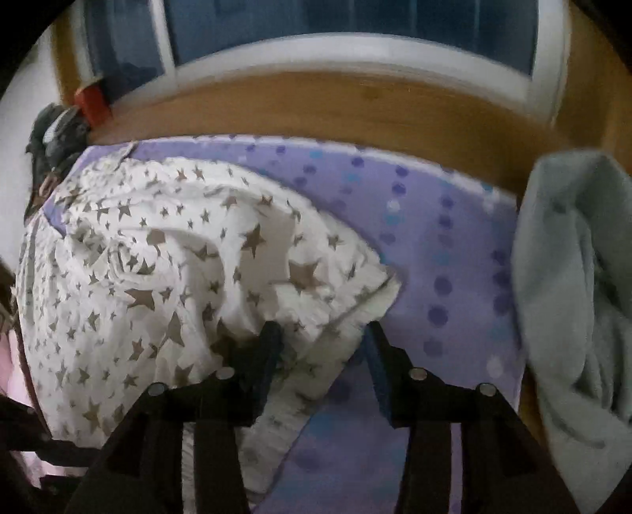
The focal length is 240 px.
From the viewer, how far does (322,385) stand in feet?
0.366

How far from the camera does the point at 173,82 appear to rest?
357mm

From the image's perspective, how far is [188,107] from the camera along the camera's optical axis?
28.6 cm

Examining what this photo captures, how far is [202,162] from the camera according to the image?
0.713 feet

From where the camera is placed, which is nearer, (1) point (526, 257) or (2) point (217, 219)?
(1) point (526, 257)

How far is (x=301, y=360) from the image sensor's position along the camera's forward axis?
0.116 meters

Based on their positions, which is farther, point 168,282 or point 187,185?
point 187,185

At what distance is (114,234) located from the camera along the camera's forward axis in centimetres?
17.4

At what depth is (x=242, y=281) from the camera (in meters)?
0.127

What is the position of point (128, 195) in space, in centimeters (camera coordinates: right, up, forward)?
(-22.6, 8.2, 21.3)

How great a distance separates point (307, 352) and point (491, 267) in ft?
0.448

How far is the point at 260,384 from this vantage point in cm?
7.6

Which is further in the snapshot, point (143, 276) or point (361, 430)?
point (143, 276)

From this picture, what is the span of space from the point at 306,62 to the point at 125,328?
38.9cm

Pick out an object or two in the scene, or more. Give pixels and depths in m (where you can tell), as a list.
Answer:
- purple dotted sheet (446,244): 0.153 m
- wooden ledge (316,106): 0.229 m
- pale blue-grey garment (572,297)

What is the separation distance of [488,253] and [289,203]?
14.9 cm

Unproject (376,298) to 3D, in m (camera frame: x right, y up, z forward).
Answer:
(0.031, -0.019, 0.133)

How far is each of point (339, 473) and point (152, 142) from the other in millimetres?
535
